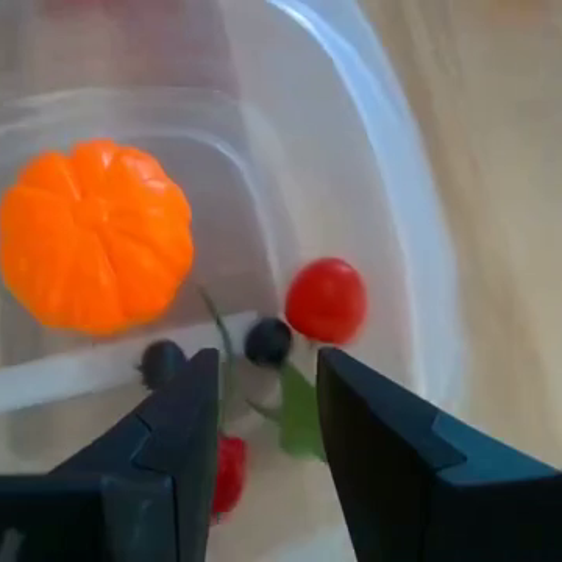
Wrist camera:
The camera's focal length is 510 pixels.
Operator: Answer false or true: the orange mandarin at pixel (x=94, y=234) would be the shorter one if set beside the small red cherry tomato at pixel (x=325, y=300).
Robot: false
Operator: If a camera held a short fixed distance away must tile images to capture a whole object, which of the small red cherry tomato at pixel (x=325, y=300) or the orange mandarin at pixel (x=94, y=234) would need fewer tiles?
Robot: the small red cherry tomato
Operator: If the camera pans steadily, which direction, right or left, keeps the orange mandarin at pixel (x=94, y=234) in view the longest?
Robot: left
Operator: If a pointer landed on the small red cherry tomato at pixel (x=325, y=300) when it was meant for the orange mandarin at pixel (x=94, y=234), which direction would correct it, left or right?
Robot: left
